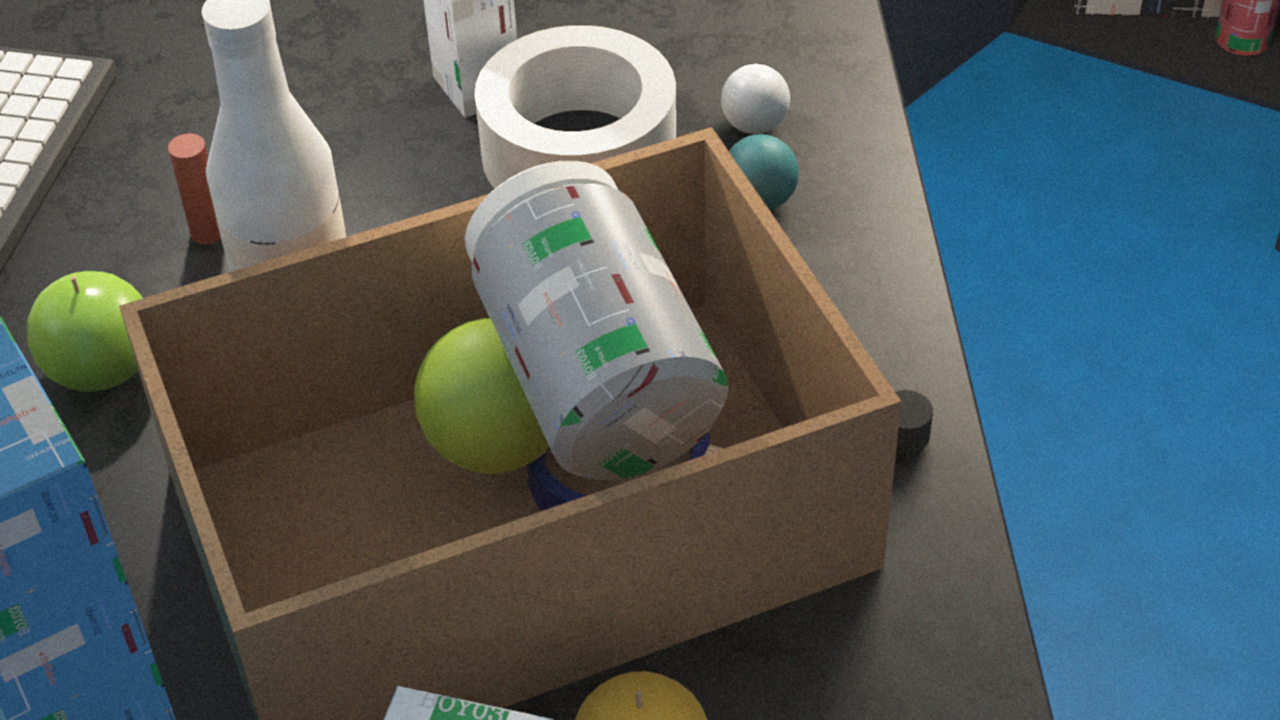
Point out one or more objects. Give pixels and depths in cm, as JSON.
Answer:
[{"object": "ball", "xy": [755, 99], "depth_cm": 116.2}, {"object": "cap", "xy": [913, 422], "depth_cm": 101.0}]

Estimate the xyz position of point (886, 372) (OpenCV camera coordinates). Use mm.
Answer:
(128, 7, 1060)

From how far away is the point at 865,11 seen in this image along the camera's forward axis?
4.157 feet

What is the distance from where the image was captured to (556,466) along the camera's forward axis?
1.02 metres

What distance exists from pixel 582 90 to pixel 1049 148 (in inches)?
49.92

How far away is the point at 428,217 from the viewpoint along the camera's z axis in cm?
97.4

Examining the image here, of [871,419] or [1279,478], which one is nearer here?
[871,419]

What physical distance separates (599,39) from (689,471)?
39.4 centimetres

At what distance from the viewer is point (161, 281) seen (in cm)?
112.0

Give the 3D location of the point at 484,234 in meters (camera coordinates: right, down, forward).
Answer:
(-0.071, -0.057, 0.924)

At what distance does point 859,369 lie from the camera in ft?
2.96

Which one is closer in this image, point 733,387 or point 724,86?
point 733,387

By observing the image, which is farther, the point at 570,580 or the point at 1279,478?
the point at 1279,478

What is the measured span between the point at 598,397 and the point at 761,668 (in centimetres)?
16.8

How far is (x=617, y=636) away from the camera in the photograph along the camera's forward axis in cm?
92.4

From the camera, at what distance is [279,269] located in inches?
37.55

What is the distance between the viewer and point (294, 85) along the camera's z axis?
1.23 metres

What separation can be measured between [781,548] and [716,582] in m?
0.03
